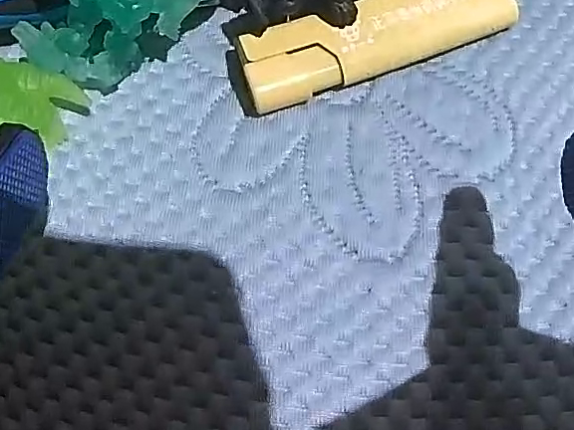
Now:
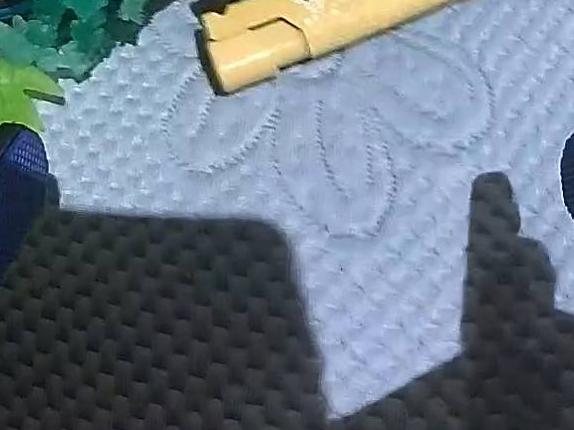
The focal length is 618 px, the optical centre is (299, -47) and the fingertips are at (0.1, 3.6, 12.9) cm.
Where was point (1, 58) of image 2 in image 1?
[29, 63]
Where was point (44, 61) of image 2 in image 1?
[73, 70]
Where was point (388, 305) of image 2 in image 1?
[414, 326]
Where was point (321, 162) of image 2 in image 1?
[351, 187]
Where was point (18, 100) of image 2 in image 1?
[43, 107]
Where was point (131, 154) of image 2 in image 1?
[157, 170]
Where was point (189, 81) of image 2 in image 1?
[219, 100]
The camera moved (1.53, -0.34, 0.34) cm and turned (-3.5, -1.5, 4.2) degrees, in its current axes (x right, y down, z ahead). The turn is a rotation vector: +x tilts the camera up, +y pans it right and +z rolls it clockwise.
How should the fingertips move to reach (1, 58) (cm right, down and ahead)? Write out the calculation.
Same point in image 1: (29, 63)
Lens distortion: too large to triangulate
Depth: about 15.3 cm
Right of the camera: about -8.2 cm
Down from the camera: about 2.9 cm
From the fingertips = (right, down, depth) - fingertips = (-8.2, 2.9, 15.3) - (0.1, 3.6, 12.9) = (-8.3, -0.7, 2.4) cm
Would the fingertips close on that exact spot? no
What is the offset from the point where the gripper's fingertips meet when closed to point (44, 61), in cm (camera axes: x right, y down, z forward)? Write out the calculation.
Same point in image 1: (73, 70)
Lens distortion: too large to triangulate
Depth: about 15.7 cm
Right of the camera: about -7.0 cm
Down from the camera: about 3.0 cm
From the fingertips = (right, down, depth) - fingertips = (-7.0, 3.0, 15.7) - (0.1, 3.6, 12.9) = (-7.1, -0.6, 2.8) cm
Would the fingertips close on that exact spot? no
